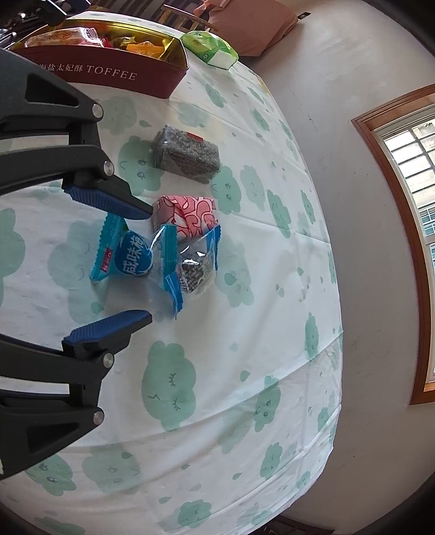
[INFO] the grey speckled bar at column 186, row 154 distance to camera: 15 cm
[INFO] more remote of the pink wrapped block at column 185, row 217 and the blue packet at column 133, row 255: The pink wrapped block
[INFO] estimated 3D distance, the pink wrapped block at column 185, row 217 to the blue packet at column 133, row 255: 5 cm
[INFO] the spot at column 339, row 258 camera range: 87 cm
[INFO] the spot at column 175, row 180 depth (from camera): 17 cm
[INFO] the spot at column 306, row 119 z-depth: 101 cm
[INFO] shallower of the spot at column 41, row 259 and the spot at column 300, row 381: The spot at column 41, row 259
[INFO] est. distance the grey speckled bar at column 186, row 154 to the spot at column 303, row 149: 126 cm
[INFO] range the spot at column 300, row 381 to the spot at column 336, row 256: 88 cm
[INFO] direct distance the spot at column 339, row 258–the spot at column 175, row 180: 99 cm
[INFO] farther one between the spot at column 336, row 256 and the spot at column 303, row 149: The spot at column 303, row 149
